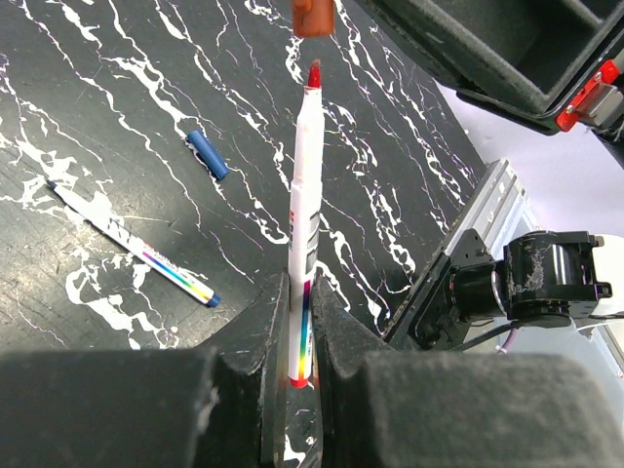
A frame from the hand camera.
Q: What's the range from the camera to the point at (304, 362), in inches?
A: 6.0 inches
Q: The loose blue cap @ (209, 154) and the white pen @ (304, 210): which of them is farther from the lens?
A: the loose blue cap
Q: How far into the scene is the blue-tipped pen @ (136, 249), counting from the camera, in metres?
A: 0.253 metres
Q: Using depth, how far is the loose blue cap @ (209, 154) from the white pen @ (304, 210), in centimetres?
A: 20.4 centimetres
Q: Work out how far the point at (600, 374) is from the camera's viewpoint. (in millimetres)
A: 645 millimetres
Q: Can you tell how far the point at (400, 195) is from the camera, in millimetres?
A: 447 millimetres
